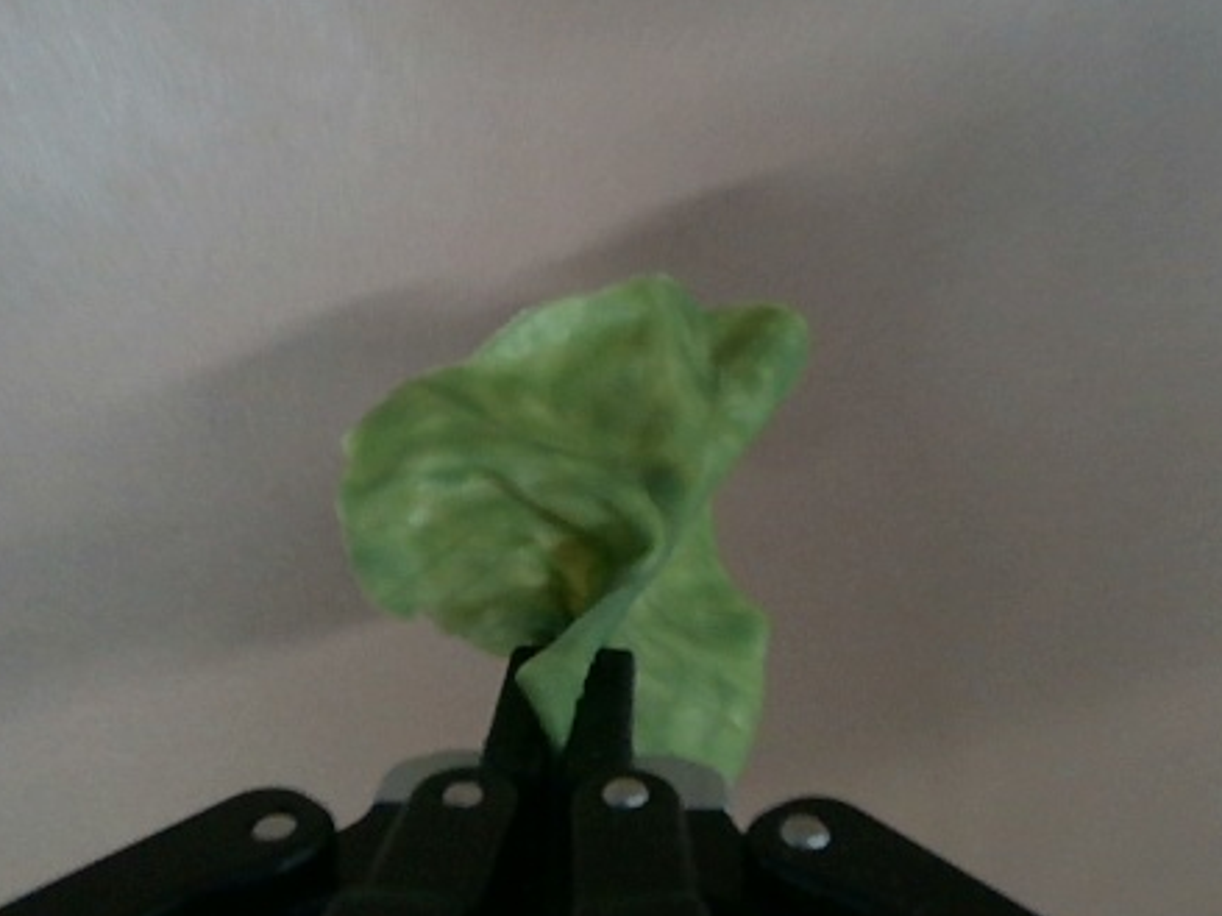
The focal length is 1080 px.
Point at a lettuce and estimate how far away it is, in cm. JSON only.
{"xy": [577, 505], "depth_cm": 16.0}
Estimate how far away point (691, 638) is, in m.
0.161
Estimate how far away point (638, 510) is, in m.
0.159
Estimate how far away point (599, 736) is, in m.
0.134
